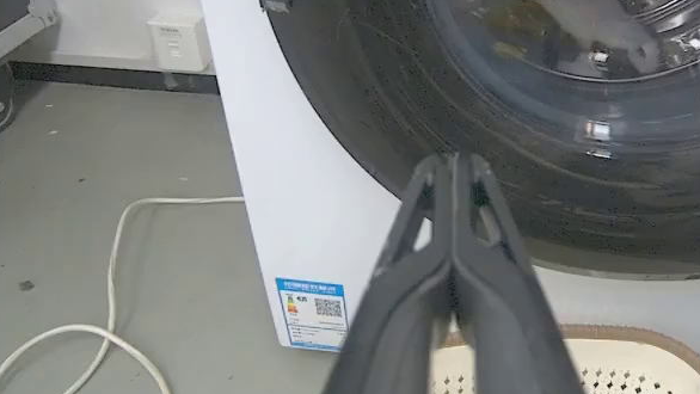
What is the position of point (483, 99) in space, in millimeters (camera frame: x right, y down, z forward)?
(96, -70, 414)

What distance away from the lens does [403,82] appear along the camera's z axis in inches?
15.68

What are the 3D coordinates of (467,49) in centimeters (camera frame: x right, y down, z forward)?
(8.4, -10.7, 41.1)

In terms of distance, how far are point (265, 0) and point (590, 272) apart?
12.23 inches

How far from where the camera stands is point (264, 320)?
2.467ft

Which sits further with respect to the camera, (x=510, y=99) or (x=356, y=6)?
(x=510, y=99)

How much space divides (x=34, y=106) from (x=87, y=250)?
490mm

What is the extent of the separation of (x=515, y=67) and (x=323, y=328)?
0.355 meters

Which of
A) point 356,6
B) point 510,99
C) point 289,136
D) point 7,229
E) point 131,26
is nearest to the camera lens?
point 356,6

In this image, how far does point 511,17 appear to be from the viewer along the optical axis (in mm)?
403

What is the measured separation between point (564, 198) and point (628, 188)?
0.047 m

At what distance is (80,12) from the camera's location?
3.818ft

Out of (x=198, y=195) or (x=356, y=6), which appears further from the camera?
(x=198, y=195)

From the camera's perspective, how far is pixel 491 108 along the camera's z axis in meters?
0.415

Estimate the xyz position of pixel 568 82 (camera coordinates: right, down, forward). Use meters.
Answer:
(0.166, -0.086, 0.422)

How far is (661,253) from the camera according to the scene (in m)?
0.411

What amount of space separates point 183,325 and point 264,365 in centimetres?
12.5

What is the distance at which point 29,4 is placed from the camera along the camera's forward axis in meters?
1.119

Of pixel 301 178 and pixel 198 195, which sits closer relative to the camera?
pixel 301 178

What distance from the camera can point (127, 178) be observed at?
1.017 meters

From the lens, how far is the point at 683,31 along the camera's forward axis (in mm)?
379

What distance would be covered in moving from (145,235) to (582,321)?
2.042 ft

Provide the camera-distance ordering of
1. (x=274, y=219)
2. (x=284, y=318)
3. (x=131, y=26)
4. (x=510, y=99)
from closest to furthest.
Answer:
1. (x=510, y=99)
2. (x=274, y=219)
3. (x=284, y=318)
4. (x=131, y=26)
